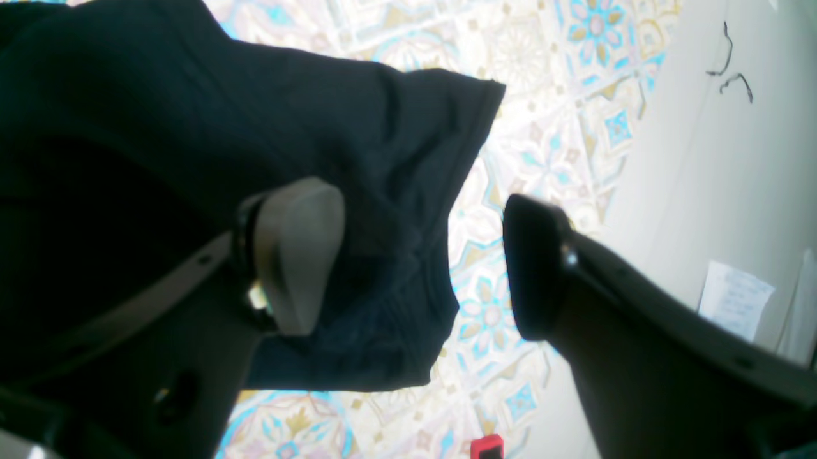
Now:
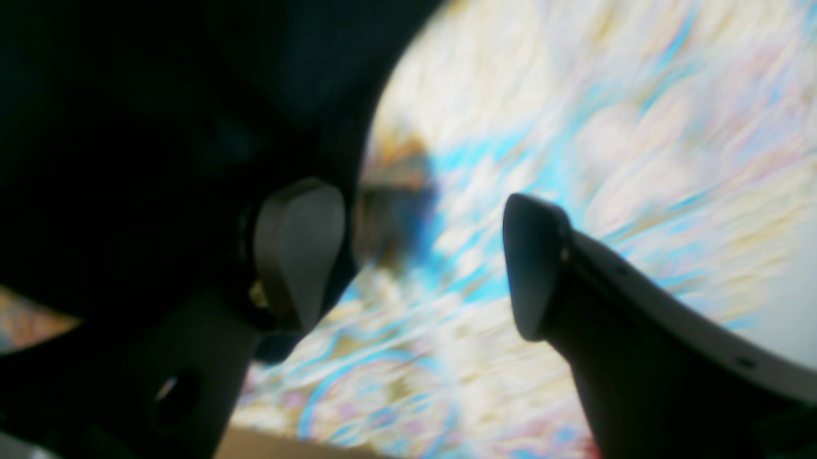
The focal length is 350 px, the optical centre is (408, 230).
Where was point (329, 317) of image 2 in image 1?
hidden
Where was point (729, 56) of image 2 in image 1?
[503, 126]
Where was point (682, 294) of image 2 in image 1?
hidden
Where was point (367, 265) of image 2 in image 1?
hidden
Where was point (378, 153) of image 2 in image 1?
hidden
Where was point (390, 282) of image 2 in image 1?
hidden
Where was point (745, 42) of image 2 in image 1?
[511, 116]
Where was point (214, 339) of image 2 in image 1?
on the gripper
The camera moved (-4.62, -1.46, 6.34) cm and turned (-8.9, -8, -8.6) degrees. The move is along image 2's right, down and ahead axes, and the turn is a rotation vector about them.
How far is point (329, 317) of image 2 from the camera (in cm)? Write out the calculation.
Match in image 1: hidden, so can't triangulate
Estimated depth: about 17.6 cm
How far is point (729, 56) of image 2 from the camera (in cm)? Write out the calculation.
Match in image 1: (503, 126)
Lens distortion: small
Without the rotation = (503, 126) rotated by (8.9, 8, 8.6) degrees = (586, 77)
Parallax in x = 586 - 729 = -143 px
Pixels from centre = 586 - 408 = 178 px
Depth = (focal length * move right - pixels from centre * move ahead) / parallax = (350 * (-4.62) - 178 * 6.34) / (-143) = (-1617 - 1128.52) / (-143) = -2745.52 / (-143) = 19.2 cm
